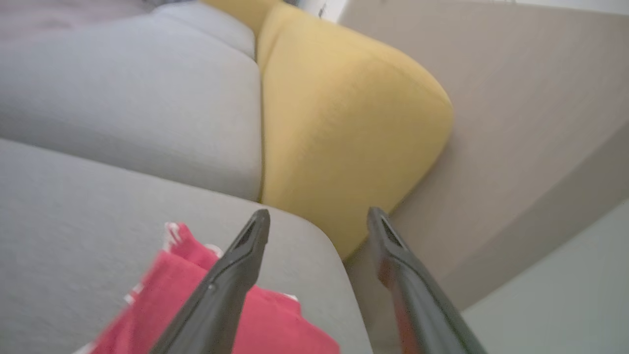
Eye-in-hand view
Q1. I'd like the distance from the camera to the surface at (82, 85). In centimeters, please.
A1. Its depth is about 47.1 centimeters.

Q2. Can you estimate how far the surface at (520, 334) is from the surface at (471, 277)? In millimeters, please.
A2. About 162 millimeters, straight-line.

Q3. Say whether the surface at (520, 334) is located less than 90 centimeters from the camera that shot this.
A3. Yes.

